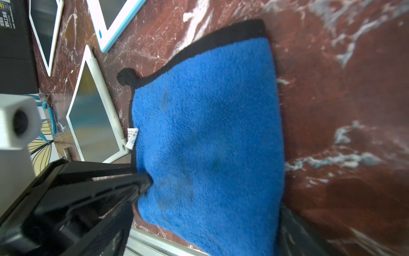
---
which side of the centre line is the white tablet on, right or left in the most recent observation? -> left
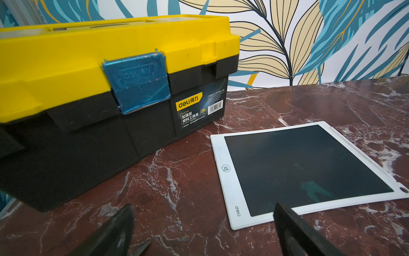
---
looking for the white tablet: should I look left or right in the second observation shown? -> right
